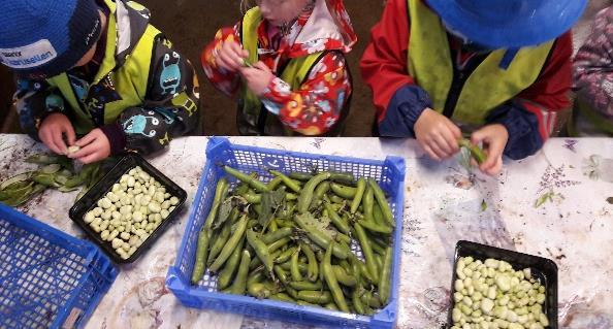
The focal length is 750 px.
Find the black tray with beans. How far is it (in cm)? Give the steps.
Position in the image: (128, 208)
Edge pixels: (91, 238), (167, 177)
Size in pixels = sqrt((167 - 91)^2 + (238 - 177)^2) = 97 px
Physical size ≈ 13.6 cm
Distance from the camera = focal length * physical size / size in pixels = 750 * 13.6 / 97 = 105.2 cm
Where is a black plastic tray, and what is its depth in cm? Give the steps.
Position in the image: (107, 186)
Edge pixels: (83, 229), (167, 177)
Size in pixels = sqrt((167 - 83)^2 + (229 - 177)^2) = 99 px
Physical size ≈ 13.9 cm
Distance from the camera = focal length * physical size / size in pixels = 750 * 13.9 / 99 = 105.3 cm
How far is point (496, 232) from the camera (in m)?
1.011
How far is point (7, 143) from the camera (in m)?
1.145
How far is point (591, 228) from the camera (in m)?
1.003
